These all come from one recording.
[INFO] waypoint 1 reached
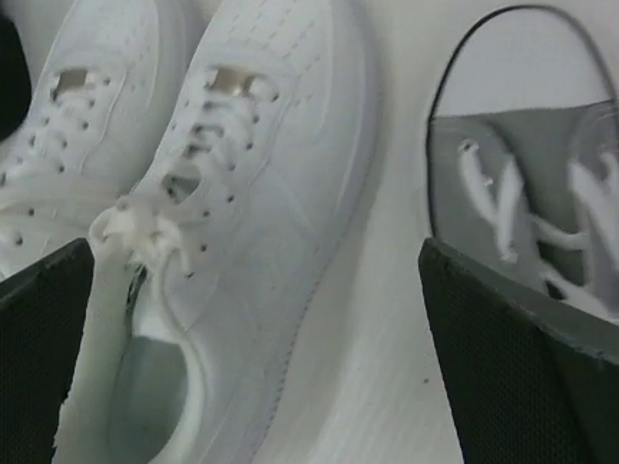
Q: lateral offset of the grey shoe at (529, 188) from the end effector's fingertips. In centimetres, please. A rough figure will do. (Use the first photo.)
right by 11 centimetres
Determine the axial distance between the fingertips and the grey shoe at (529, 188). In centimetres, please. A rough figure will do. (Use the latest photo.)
about 5 centimetres
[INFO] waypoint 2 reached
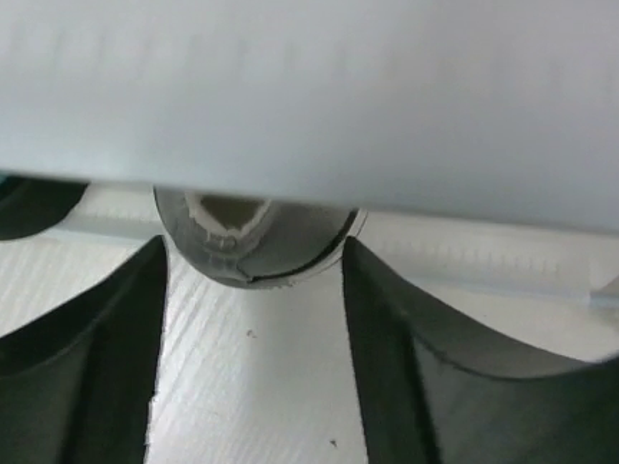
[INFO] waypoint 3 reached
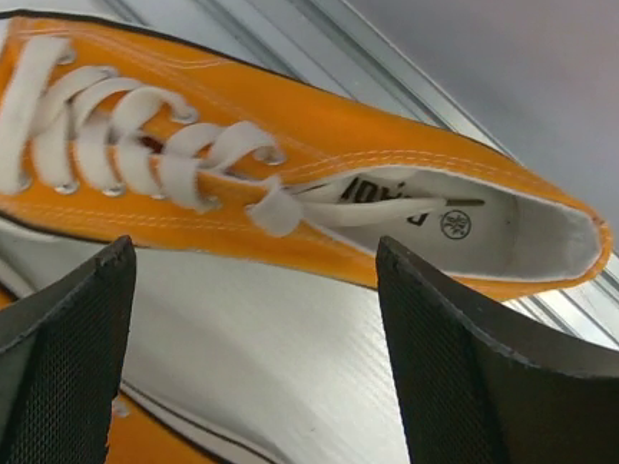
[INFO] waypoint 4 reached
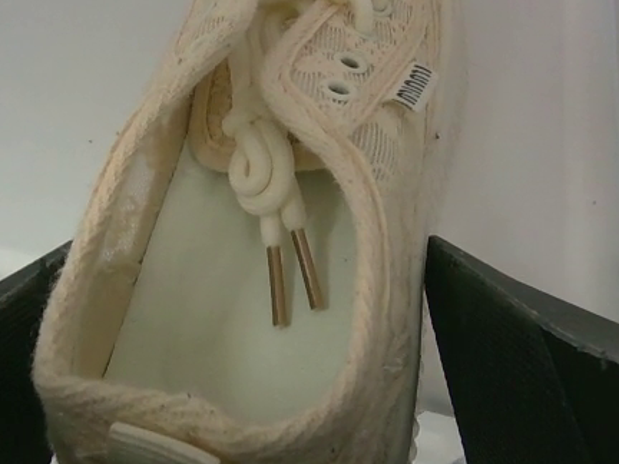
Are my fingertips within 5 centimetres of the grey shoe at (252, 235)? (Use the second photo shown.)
yep
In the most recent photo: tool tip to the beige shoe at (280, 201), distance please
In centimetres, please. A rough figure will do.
about 3 centimetres
